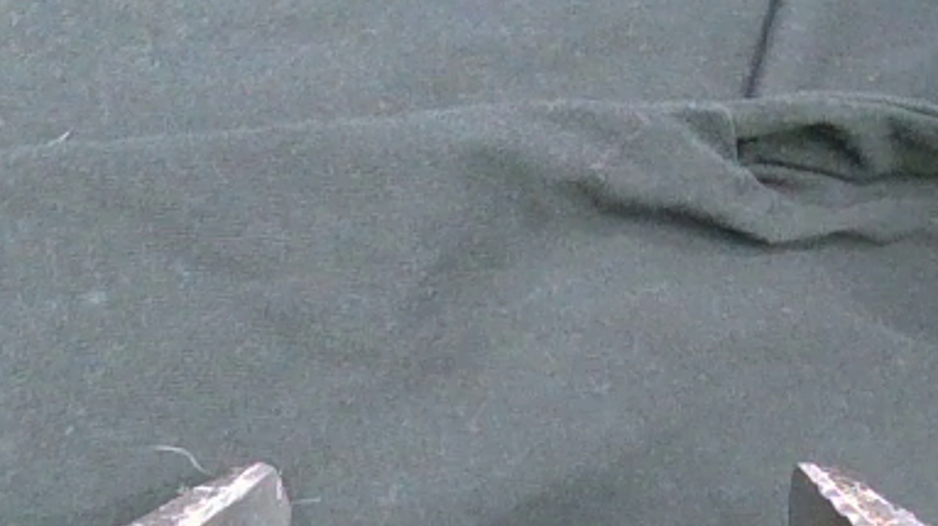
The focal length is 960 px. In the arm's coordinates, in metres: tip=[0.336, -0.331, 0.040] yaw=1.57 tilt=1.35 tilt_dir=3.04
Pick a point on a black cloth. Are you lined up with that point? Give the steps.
Black cloth: pixel (535, 162)
Where the gripper would land if lowered vertically: (491, 522)
Error right in the picture ≈ 0.005 m
Error up in the picture ≈ 0.075 m
Picture right, in the arm's axes = (cos(yaw), sin(yaw)) = (cos(1.57), sin(1.57)) = (0.001, 1.000)
Picture up, in the arm's axes = (-sin(yaw), cos(yaw)) = (-1.000, 0.001)
Move = error right × picture right + error up × picture up = 0.005 × (0.001, 1.000) + 0.075 × (-1.000, 0.001) = (-0.075, 0.005) m
New position = tip + move = (0.336, -0.331) + (-0.075, 0.005) = (0.261, -0.326) m
Length of the move = √((-0.075)² + 0.005²) = 0.075 m
Lined up (within 0.02 m)? 0.075 ≥ 0.02, so no
